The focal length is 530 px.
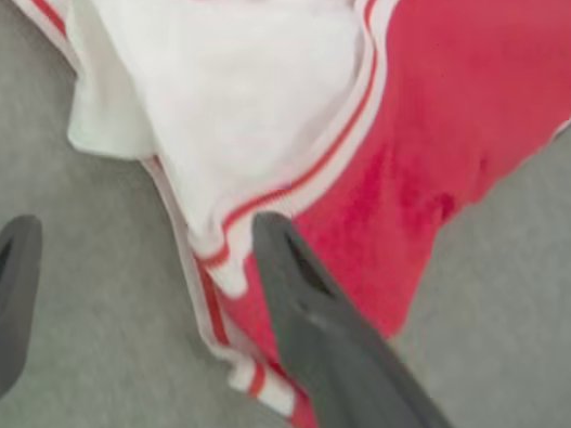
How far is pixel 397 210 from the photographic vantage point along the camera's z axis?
0.771 ft

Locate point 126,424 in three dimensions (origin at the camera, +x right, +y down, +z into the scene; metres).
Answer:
(-0.051, 0.068, 0.175)

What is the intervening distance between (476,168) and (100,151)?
0.560 feet

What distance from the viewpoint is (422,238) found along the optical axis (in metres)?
0.243

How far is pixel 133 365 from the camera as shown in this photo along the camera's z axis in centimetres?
18.0

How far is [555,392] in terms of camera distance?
28.3 centimetres

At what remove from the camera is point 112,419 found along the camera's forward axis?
0.173 metres

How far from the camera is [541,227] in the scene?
0.301 meters

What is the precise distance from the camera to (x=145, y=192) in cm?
19.7

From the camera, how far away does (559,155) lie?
1.061 feet

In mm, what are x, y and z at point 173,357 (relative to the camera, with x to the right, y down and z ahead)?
(-38, 49, 188)

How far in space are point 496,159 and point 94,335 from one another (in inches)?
7.99

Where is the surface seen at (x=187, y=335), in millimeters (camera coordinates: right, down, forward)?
(-34, 43, 192)

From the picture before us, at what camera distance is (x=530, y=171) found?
12.09 inches
